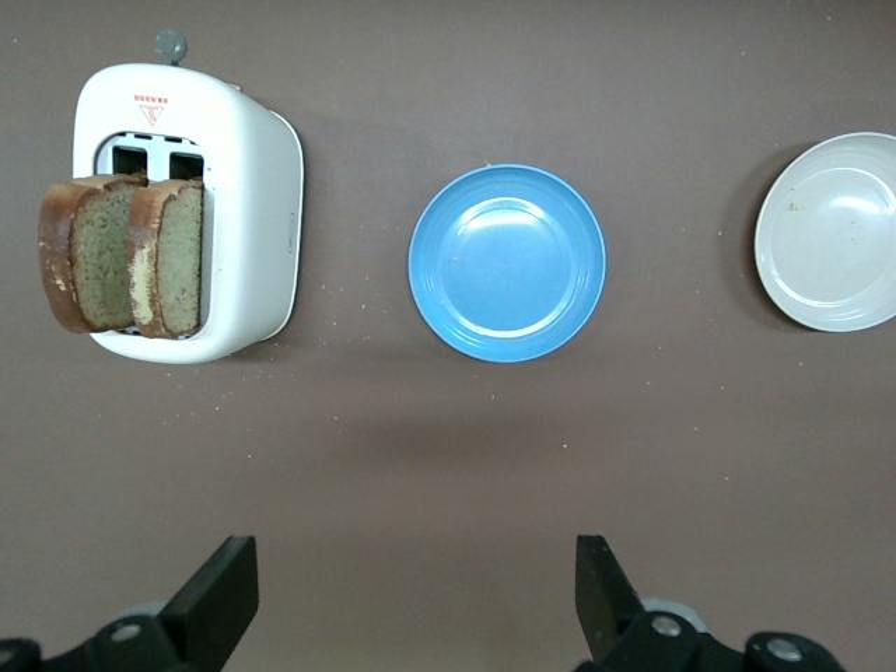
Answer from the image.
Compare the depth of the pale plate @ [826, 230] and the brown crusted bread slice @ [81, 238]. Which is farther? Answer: pale plate
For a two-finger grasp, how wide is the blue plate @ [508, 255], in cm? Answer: 19.6
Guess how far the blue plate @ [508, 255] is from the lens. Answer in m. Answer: 0.561
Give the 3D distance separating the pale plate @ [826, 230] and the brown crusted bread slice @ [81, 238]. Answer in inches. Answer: 26.0
